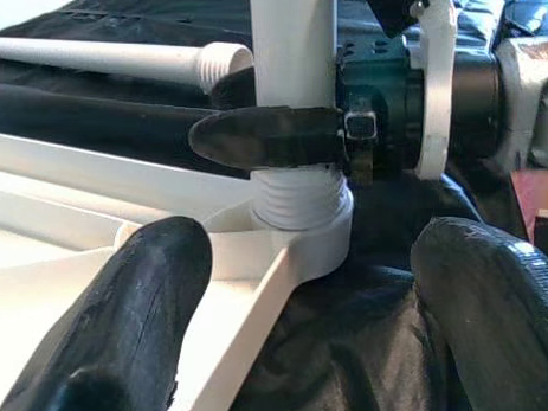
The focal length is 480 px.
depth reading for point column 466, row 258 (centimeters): 8
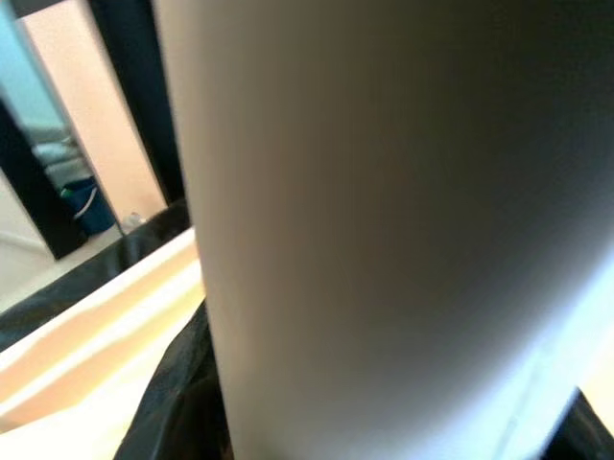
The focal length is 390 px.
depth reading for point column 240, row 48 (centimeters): 4
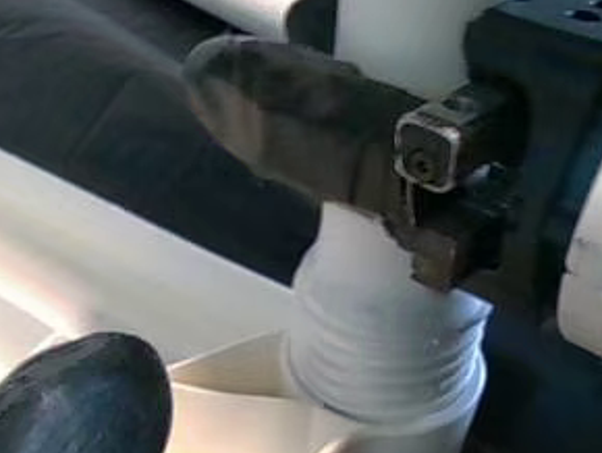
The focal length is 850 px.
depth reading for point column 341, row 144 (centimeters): 15
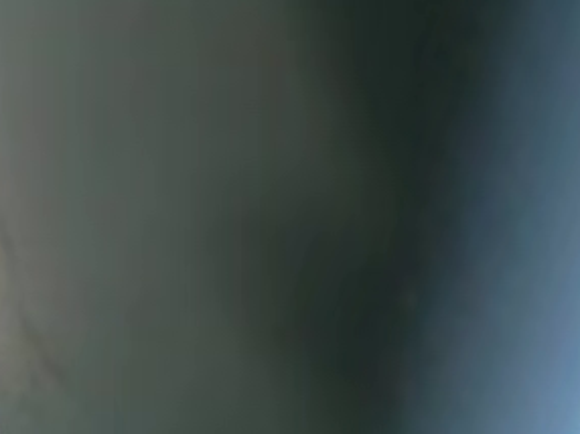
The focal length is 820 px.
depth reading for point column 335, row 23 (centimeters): 4
